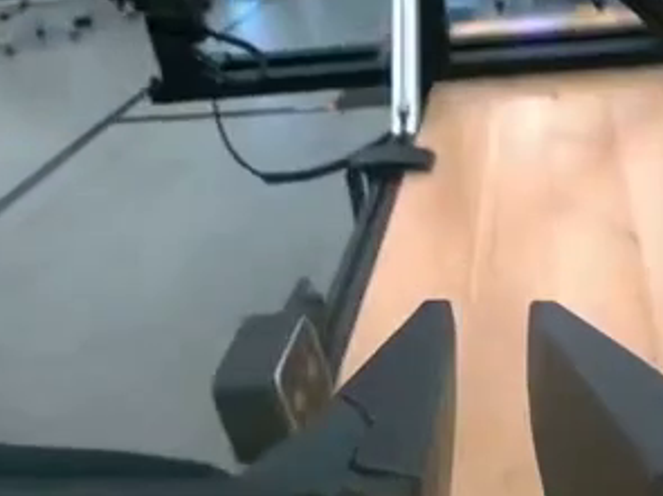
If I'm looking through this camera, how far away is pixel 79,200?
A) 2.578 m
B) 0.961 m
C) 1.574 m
A) 2.578 m
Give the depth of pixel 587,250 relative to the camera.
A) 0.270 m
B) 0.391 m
B) 0.391 m
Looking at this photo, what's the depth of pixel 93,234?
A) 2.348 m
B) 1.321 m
A) 2.348 m
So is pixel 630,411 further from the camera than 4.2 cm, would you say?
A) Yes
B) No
A) Yes
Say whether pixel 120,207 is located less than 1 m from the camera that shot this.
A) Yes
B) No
B) No
